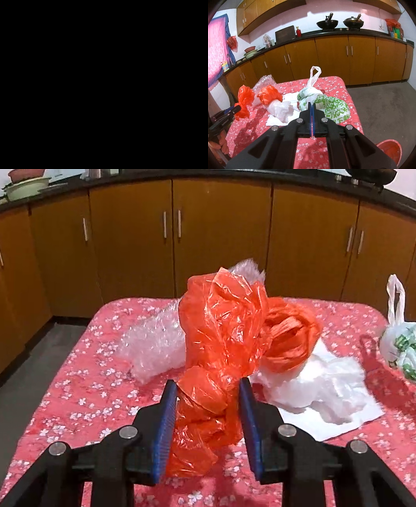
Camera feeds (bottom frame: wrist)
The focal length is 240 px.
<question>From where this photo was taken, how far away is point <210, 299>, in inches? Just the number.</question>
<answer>5.5</answer>
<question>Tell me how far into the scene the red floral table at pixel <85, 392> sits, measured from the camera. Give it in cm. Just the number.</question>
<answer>24.8</answer>
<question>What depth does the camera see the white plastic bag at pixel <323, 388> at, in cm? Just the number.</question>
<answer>21.5</answer>
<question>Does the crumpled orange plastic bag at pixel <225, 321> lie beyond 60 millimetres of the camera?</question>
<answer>yep</answer>
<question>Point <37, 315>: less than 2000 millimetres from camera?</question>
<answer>yep</answer>
